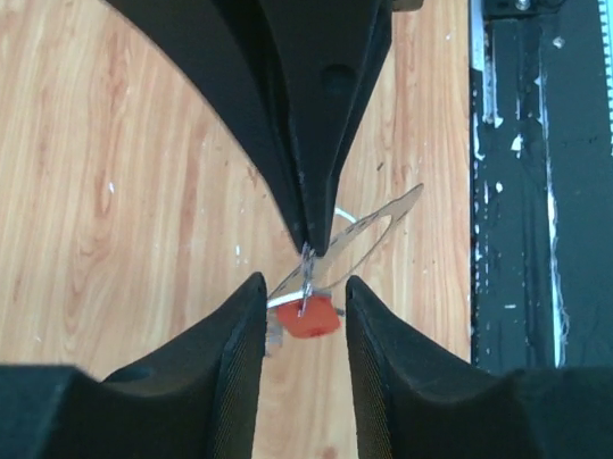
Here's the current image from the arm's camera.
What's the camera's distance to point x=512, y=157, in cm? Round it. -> 44 centimeters
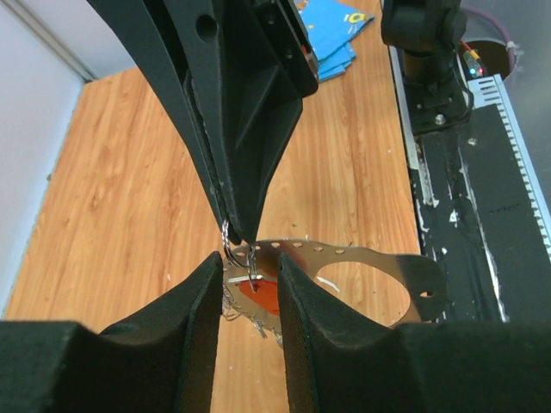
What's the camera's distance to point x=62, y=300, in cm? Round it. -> 60 centimeters
